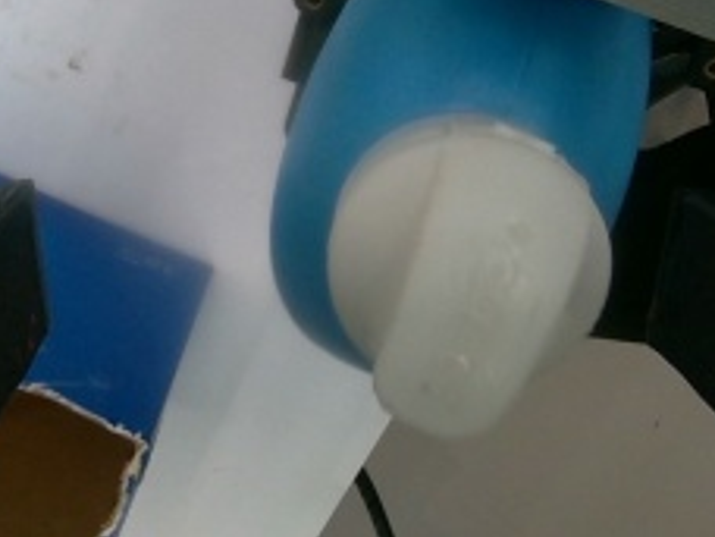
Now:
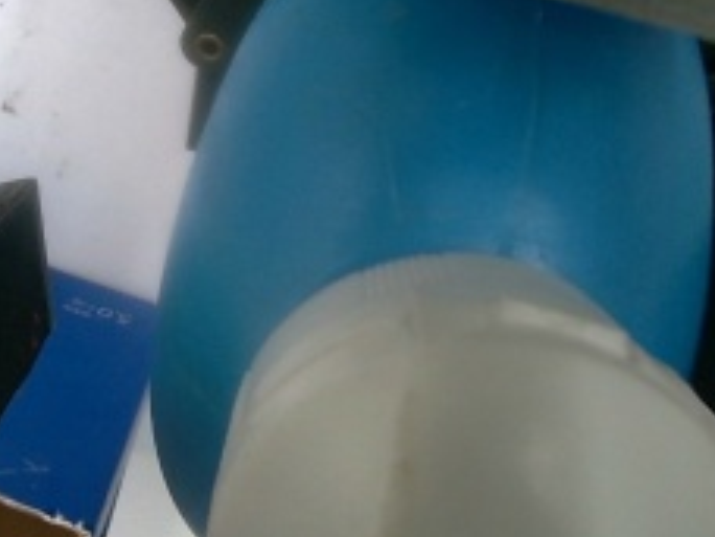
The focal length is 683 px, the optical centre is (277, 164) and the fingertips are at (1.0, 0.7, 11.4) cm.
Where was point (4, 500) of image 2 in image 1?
[74, 407]
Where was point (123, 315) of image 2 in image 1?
[167, 265]
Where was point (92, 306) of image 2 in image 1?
[139, 255]
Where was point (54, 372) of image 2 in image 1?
[109, 306]
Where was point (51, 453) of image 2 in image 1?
[111, 374]
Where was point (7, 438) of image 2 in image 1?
[72, 356]
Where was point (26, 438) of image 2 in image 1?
[89, 357]
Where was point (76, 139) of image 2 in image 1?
[134, 99]
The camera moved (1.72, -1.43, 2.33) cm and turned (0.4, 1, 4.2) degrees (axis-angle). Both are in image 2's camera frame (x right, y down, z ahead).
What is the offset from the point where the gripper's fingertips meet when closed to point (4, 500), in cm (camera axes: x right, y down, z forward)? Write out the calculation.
Match in image 1: (74, 407)
Lens distortion: small
Without the rotation = (74, 407) rotated by (-0.4, -1, -4.2) degrees = (79, 428)
Shift in x = 79 - 4 = 75 px
Pixels from centre = 79 - 277 = -198 px
Depth = (focal length × move right - pixels from centre × move ahead) / shift = (683 × 1.72 - (-198) × 2.33) / 75 = (1174.76 - (-461.34)) / 75 = 1636.1 / 75 = 21.8 cm
Right of the camera = (x - centre x) × depth / focal length = (4 - 277) × 21.8 / 683 = -8.7 cm
Down from the camera = (y - centre y) × depth / focal length = (500 - 164) × 21.8 / 683 = 10.7 cm
Offset = (right, down, depth) - fingertips = (-8.7, 10.7, 21.8) - (1.0, 0.7, 11.4) = (-9.7, 10.0, 10.4) cm
Between the fingers? no
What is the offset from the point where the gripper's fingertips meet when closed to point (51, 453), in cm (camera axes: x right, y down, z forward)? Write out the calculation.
Match in image 1: (111, 374)
Lens distortion: small
Without the rotation = (111, 374) rotated by (-0.4, -1, -4.2) degrees = (114, 392)
Shift in x = 114 - 51 = 63 px
Pixels from centre = 114 - 277 = -163 px
Depth = (focal length × move right - pixels from centre × move ahead) / shift = (683 × 1.72 - (-163) × 2.33) / 63 = (1174.76 - (-379.79)) / 63 = 1554.55 / 63 = 24.7 cm
Right of the camera = (x - centre x) × depth / focal length = (51 - 277) × 24.7 / 683 = -8.2 cm
Down from the camera = (y - centre y) × depth / focal length = (453 - 164) × 24.7 / 683 = 10.5 cm
Offset = (right, down, depth) - fingertips = (-8.2, 10.5, 24.7) - (1.0, 0.7, 11.4) = (-9.2, 9.8, 13.3) cm
Between the fingers? no
